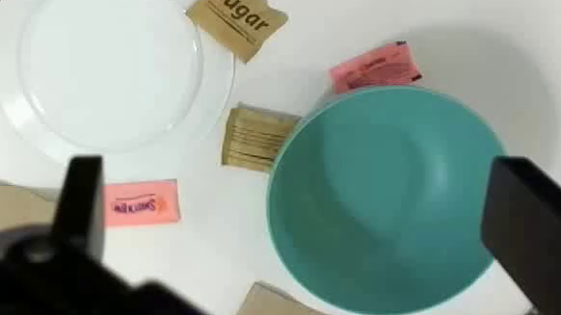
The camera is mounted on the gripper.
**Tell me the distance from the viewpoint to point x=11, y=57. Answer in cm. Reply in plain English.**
Its depth is about 51.2 centimetres.

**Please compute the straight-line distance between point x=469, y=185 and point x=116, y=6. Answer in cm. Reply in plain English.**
Around 29.3 centimetres.

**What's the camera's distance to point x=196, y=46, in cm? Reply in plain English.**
Looks like 52.8 centimetres.

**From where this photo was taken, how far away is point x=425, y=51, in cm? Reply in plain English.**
Roughly 55.7 centimetres from the viewpoint.

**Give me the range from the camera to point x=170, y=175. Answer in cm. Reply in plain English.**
The depth is 55.8 centimetres.

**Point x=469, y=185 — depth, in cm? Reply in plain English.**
55.3 centimetres, roughly.

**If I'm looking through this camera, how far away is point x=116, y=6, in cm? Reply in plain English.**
Its depth is about 51.3 centimetres.

